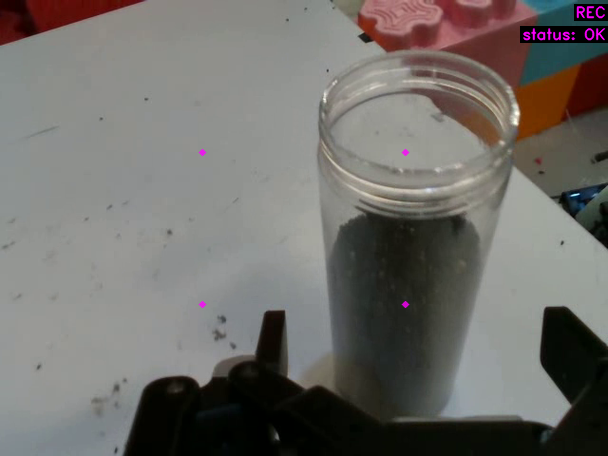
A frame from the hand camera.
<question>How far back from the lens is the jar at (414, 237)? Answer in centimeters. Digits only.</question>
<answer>18.6</answer>
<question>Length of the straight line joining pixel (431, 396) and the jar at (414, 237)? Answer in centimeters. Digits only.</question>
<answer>12.7</answer>
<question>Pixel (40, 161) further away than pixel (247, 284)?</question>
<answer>yes</answer>
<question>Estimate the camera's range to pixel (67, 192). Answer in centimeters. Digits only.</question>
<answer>43.8</answer>
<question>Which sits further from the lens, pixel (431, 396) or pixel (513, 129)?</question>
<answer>pixel (431, 396)</answer>
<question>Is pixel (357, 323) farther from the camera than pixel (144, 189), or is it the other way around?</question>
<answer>pixel (144, 189)</answer>
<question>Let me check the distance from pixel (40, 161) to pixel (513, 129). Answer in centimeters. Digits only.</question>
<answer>39.8</answer>
